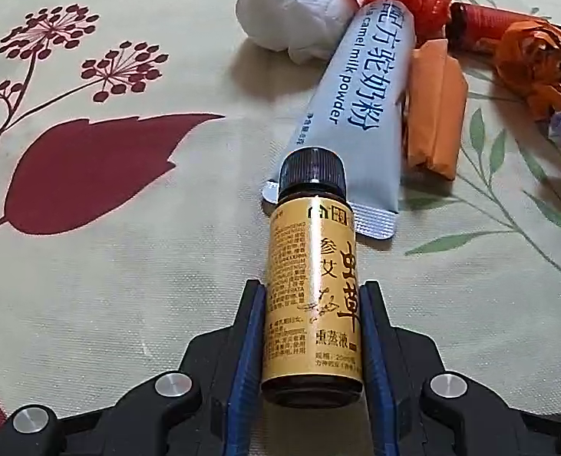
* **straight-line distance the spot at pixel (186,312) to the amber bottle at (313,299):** 0.042 m
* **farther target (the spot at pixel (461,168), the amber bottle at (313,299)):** the spot at pixel (461,168)
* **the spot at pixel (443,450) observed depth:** 0.067 m
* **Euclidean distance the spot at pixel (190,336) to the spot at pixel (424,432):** 0.073 m
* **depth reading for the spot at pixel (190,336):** 0.127 m
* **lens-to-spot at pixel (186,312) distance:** 0.131 m
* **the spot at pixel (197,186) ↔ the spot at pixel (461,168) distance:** 0.095 m
